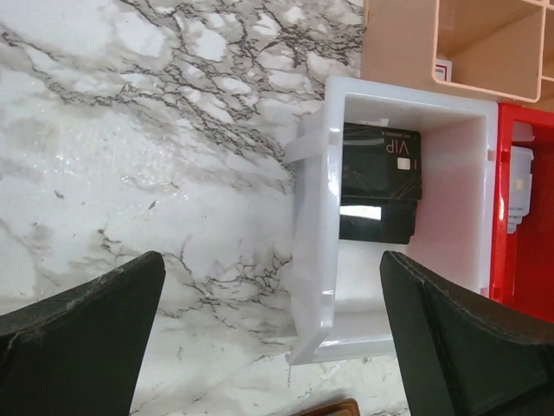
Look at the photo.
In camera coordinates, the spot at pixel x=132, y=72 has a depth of 9.8 in.
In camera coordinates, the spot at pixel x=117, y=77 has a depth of 9.7 in.
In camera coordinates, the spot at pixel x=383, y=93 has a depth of 8.4 in.
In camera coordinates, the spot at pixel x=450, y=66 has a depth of 11.7 in.
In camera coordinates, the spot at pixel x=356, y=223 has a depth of 10.8 in.
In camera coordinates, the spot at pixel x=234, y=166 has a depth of 10.6 in.
